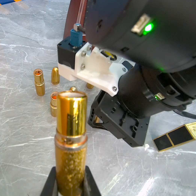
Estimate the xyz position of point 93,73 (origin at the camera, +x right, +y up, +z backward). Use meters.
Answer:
(-0.008, 0.030, -0.168)

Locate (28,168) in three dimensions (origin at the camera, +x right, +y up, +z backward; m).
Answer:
(-0.109, -0.105, -0.181)

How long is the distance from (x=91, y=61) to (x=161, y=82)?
0.267ft

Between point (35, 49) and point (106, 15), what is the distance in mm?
305

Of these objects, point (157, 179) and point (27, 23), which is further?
point (27, 23)

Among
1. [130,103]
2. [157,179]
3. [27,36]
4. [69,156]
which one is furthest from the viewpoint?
[27,36]

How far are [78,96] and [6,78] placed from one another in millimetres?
269

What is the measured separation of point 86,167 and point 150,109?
93 mm

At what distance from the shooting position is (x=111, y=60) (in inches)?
6.52

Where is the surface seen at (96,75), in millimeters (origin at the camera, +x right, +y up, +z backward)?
(-4, 27, -167)

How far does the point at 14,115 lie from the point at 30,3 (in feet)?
1.40

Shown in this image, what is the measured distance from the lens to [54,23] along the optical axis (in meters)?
0.40

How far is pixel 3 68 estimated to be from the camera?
25.8cm

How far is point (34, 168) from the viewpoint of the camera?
18.4 centimetres

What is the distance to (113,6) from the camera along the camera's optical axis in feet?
0.23

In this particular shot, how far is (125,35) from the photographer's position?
0.223ft

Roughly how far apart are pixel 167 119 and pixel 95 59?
23.1cm

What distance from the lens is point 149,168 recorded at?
9.68 inches

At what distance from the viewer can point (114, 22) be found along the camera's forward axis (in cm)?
6.7

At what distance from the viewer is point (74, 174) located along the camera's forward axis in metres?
0.07

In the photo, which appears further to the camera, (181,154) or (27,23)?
(27,23)

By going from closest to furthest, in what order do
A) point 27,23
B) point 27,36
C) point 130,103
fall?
point 130,103, point 27,36, point 27,23

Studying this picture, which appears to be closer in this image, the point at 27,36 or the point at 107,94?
the point at 107,94
